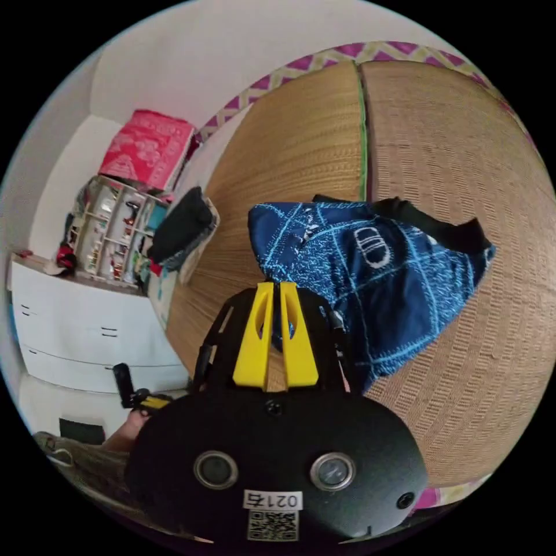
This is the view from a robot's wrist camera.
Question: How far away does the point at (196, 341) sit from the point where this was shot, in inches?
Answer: 19.2

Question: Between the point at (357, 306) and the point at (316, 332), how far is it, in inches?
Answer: 5.4

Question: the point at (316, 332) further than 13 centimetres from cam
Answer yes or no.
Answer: No

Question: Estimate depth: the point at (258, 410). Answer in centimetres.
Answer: 4.3

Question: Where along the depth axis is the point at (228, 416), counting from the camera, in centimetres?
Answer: 4.1

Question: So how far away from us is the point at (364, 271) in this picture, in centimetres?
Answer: 19.4

